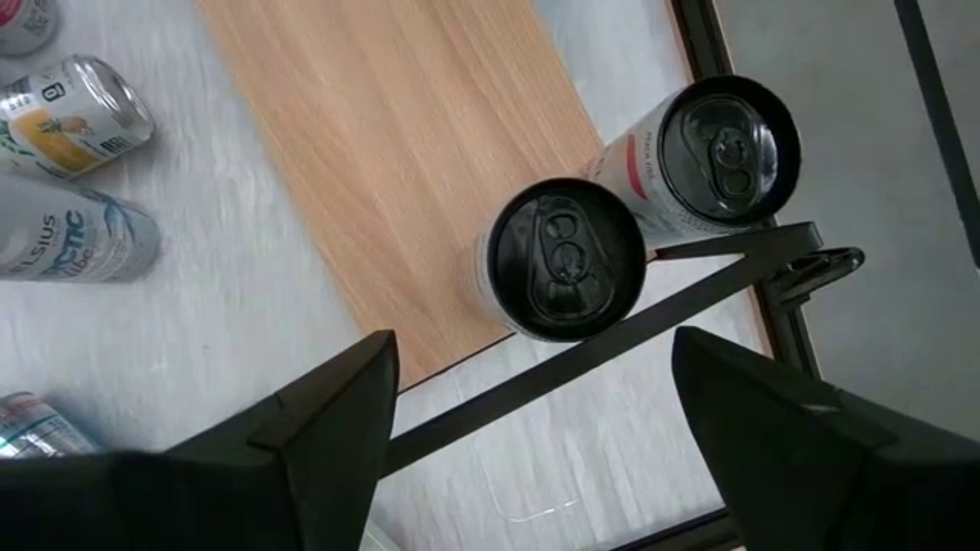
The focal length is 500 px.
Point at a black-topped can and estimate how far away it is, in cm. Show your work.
Position in the image: (562, 256)
Opposite edges: (519, 193), (609, 326)
Apparent span = √((609 - 519)² + (326 - 193)²) = 161 px
Physical span ≈ 5.3 cm
Depth = focal length · physical span / apparent span = 500 · 5.3 / 161 = 16.5 cm
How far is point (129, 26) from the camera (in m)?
0.340
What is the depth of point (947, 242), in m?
1.364
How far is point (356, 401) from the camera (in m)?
0.081
